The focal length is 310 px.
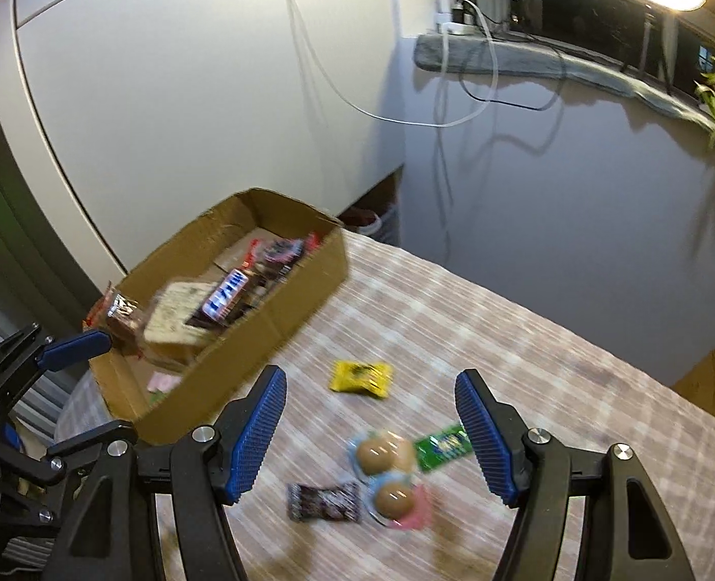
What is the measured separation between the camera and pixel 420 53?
483mm

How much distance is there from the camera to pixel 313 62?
1.277 ft

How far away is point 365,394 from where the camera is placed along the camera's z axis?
0.23 m

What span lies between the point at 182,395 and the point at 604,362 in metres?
0.35

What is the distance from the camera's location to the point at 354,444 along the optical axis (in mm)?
209

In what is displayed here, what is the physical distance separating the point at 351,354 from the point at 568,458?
210 millimetres

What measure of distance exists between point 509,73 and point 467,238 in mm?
432

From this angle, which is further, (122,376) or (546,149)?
(546,149)

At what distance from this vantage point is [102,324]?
24.7cm

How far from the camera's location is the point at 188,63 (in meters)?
0.25

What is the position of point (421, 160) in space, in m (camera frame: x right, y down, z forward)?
(0.151, -0.311, 0.696)

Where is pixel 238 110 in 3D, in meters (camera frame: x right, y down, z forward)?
(-0.158, -0.235, 0.342)

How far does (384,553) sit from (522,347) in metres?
0.20

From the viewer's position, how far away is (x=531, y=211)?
589 millimetres

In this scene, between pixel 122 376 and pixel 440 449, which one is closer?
pixel 440 449

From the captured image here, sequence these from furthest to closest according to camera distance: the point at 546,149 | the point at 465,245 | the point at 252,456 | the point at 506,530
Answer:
the point at 465,245, the point at 546,149, the point at 506,530, the point at 252,456

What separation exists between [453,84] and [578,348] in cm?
53.9

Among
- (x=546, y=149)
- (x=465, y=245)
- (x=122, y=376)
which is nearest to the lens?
(x=122, y=376)

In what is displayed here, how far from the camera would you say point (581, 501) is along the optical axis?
145 mm

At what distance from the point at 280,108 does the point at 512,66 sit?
41.0 cm

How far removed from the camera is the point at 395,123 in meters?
0.63

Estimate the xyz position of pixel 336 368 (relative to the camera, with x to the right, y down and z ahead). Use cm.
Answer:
(-1.7, 6.4, 25.0)

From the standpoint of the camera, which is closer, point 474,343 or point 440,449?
point 440,449
